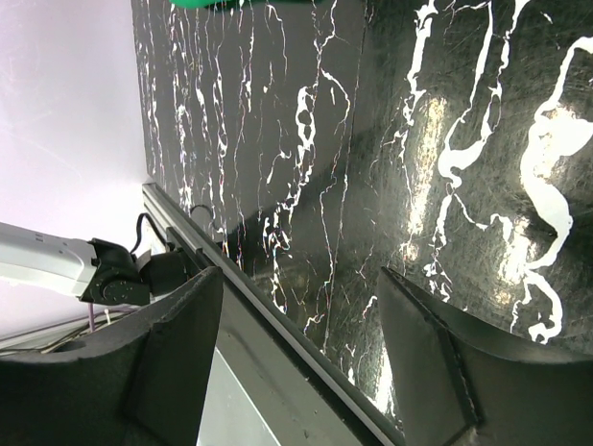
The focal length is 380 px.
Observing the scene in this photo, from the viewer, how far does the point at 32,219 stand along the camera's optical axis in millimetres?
725

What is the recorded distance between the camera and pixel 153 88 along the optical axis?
0.611 m

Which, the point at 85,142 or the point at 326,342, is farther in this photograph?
the point at 85,142

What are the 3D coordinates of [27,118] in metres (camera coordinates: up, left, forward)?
(0.182, 0.470, 0.660)

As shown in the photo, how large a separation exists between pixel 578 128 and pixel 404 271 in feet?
0.365

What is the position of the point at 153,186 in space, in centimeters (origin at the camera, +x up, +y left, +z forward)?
(7.0, 27.8, 73.3)

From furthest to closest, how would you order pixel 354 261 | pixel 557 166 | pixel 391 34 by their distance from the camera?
1. pixel 354 261
2. pixel 391 34
3. pixel 557 166

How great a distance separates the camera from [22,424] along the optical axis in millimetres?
49

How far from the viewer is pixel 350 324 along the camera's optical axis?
0.882ft

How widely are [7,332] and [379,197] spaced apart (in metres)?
0.862

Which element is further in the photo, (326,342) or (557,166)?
(326,342)

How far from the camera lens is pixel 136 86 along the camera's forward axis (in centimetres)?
72.2

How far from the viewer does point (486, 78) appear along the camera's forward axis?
15.9cm

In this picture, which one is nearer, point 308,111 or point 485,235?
point 485,235

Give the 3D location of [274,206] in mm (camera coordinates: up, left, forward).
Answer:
(15, 19, 335)

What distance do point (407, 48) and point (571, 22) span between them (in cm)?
7.4

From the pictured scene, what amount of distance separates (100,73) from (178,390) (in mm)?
743

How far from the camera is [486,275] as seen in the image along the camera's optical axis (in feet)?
0.570

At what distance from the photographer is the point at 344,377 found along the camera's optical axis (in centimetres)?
28.7

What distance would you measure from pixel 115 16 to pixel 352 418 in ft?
2.400

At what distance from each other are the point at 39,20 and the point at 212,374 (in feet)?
2.088

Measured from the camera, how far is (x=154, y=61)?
22.94 inches

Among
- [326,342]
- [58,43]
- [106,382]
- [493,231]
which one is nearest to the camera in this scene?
[106,382]
